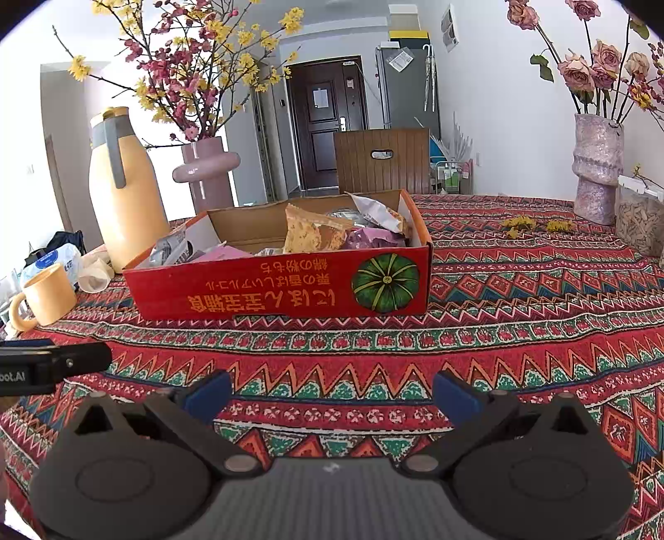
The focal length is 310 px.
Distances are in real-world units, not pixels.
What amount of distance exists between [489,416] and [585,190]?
69.8 cm

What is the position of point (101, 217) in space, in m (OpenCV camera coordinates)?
(-0.417, -0.149, 0.426)

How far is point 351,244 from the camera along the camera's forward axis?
0.28 meters

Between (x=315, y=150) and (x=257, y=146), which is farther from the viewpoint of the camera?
(x=315, y=150)

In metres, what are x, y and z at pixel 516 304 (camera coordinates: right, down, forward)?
(0.183, 0.005, 0.269)

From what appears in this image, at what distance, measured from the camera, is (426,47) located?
6.996ft

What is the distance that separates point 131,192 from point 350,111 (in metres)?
4.54

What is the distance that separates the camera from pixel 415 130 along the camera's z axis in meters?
1.06

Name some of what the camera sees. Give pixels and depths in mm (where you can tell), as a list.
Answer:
- textured vase (596, 166)
- orange chip bag (307, 235): 261 mm

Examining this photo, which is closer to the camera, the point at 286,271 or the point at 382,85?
the point at 286,271

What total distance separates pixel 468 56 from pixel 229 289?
2076mm

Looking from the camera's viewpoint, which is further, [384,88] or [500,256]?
[384,88]

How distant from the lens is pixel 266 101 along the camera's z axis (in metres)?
3.31

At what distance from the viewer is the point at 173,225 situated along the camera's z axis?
2.455 feet

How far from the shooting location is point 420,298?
0.870ft

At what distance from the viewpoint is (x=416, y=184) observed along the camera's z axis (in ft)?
3.77

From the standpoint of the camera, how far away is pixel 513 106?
1.00m

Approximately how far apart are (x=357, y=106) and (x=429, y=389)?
15.828 feet
